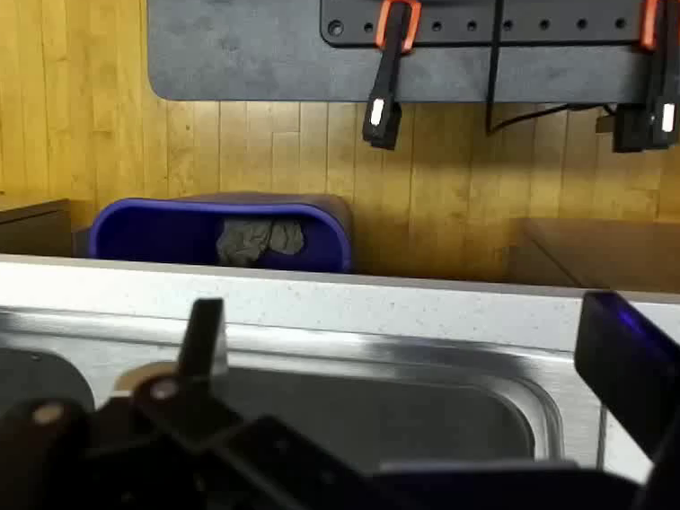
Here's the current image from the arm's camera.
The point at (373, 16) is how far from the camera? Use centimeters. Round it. Approx. 51 centimeters.
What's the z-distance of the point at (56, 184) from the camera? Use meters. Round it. Approx. 1.51 meters.
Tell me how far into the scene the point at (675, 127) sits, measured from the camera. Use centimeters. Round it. Approx. 48 centimeters.
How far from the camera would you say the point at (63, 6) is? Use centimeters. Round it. Approx. 142 centimeters.
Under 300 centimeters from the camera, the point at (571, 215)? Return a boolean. True
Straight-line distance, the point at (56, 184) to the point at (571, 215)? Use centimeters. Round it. Approx. 116 centimeters.
